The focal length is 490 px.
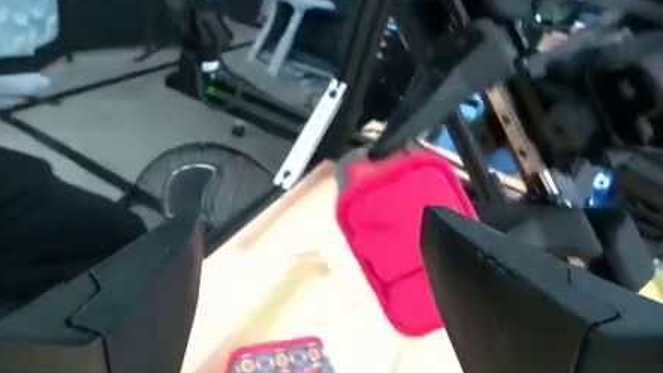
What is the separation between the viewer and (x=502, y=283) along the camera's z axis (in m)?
0.088

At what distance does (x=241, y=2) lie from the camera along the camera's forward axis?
3509mm

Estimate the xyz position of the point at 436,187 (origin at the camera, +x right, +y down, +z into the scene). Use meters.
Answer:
(0.037, 0.000, 0.183)

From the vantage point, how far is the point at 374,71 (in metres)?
0.598

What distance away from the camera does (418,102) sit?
0.237 m

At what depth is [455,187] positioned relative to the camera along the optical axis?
185mm

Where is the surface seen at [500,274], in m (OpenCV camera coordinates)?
(0.028, 0.015, 0.087)

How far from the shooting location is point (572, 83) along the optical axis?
0.241 m

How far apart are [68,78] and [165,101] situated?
1.779 feet

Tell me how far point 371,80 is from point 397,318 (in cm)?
44.9

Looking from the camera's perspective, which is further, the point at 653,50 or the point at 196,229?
the point at 653,50

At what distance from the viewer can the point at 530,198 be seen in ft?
0.897

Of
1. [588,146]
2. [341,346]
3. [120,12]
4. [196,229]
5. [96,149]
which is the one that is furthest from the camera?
[120,12]

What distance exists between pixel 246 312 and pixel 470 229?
32.5 centimetres

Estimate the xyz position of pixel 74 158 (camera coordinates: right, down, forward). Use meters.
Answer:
(-1.064, -0.115, 1.909)

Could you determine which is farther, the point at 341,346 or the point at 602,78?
the point at 341,346

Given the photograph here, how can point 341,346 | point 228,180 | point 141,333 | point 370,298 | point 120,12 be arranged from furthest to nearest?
point 120,12 → point 228,180 → point 370,298 → point 341,346 → point 141,333

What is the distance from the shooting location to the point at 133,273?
0.240ft

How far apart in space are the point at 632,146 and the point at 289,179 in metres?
0.384

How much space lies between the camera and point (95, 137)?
2093 millimetres

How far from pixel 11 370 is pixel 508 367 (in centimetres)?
7.6

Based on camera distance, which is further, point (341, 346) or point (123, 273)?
point (341, 346)

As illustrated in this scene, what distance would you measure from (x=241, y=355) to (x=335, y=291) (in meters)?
0.153
